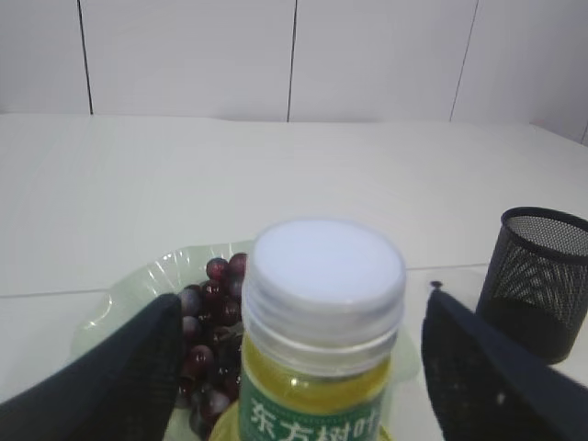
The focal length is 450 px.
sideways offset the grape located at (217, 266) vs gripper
61 millimetres to the left

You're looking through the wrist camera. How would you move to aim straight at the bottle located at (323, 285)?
4 millimetres to the right; 21 millimetres up

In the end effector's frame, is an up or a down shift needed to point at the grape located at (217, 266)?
down

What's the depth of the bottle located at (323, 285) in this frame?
98 millimetres

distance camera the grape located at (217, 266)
340 millimetres

